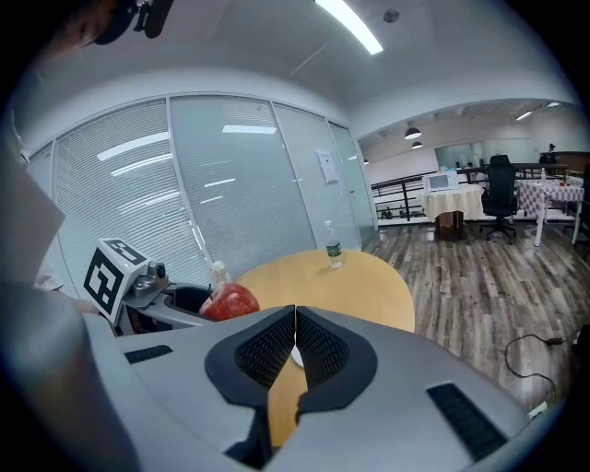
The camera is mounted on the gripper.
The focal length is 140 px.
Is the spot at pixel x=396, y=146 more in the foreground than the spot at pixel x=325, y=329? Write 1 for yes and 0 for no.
0
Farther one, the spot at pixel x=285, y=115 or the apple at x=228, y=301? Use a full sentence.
From the camera's viewpoint, the farther of the spot at pixel x=285, y=115 and the apple at x=228, y=301 is the spot at pixel x=285, y=115.
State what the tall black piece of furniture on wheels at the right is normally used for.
It is an office chair, normally used for sitting at a desk or table.
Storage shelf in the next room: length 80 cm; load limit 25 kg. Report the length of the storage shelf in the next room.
The storage shelf is 80 cm long.
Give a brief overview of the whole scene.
A grey gripper with black fingertips is in front of a light wooden table in an office-like room. A clear bottle stands on the table, and glass partitions with blinds run behind it. Further back on the right are a black office chair and tables covered with cloths.
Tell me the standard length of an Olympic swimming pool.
50 metres
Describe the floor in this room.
The floor has a wood-plank look in mixed grey and brown tones.
